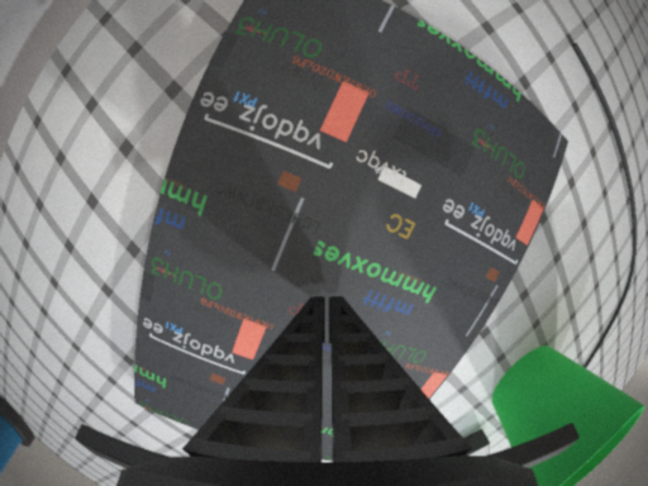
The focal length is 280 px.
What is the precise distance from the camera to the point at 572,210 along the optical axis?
12.2 cm

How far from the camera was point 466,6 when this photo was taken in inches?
3.45

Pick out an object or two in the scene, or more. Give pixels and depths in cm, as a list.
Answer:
- cup (561, 400): 10.2 cm
- book (336, 199): 9.9 cm

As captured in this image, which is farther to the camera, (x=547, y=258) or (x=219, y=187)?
(x=547, y=258)

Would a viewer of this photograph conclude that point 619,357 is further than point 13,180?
Yes

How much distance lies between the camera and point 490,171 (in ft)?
0.327

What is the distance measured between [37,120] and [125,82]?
67mm

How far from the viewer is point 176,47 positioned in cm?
8.6

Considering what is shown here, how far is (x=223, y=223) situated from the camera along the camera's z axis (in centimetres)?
9.8

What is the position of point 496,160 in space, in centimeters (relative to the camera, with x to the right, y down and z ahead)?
(7.2, -3.4, 9.8)

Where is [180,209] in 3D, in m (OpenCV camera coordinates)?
(-0.053, -0.012, 0.095)

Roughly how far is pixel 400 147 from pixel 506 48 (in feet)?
0.285

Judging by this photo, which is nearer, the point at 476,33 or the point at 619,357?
the point at 476,33

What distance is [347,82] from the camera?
87 millimetres

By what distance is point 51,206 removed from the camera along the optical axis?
3.89 inches

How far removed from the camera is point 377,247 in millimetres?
105

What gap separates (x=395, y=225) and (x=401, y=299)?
3.2cm

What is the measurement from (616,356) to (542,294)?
0.801 feet
